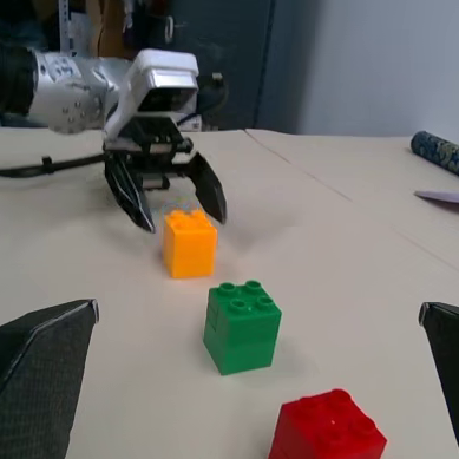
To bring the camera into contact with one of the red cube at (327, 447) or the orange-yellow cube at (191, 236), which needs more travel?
The orange-yellow cube.
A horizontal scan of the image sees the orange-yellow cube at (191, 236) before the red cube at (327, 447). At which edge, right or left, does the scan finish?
Right.
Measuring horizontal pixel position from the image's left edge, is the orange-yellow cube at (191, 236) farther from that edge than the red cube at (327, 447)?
No.
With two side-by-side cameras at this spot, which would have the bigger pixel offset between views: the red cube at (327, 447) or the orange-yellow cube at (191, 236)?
The red cube.
